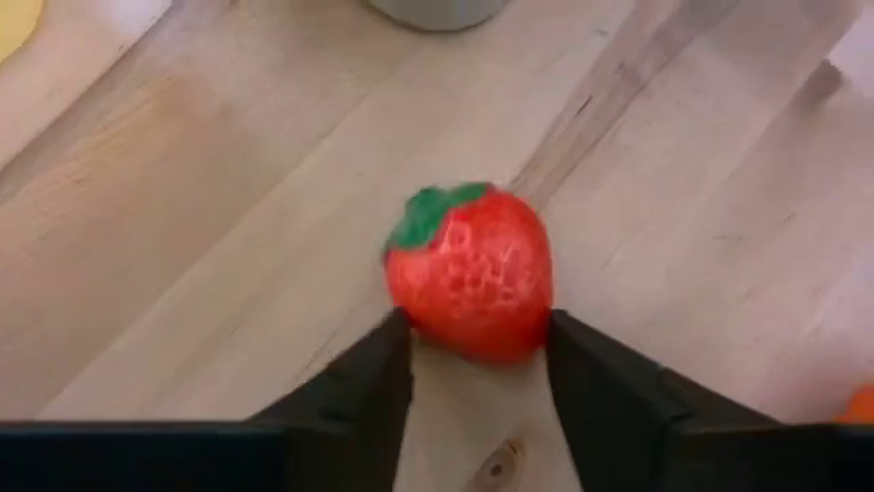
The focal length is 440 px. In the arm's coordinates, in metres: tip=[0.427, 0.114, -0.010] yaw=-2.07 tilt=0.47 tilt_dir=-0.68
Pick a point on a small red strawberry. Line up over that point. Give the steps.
Small red strawberry: at (471, 275)
Where the gripper would land: (481, 327)
Offset right in the picture ≈ -0.004 m
Offset up in the picture ≈ 0.012 m
Picture right, in the arm's axes = (cos(yaw), sin(yaw)) = (cos(-2.07), sin(-2.07)) = (-0.479, -0.878)
Picture up, in the arm's axes = (-sin(yaw), cos(yaw)) = (0.878, -0.479)
Move = offset right × picture right + offset up × picture up = -0.004 × (-0.479, -0.878) + 0.012 × (0.878, -0.479) = (0.012, -0.002) m
New position = tip + move = (0.427, 0.114) + (0.012, -0.002) = (0.439, 0.112) m
Length of the move = √(0.012² + (-0.002)²) = 0.012 m
Lined up before moving (within 0.02 m)? 0.012 < 0.02, so yes
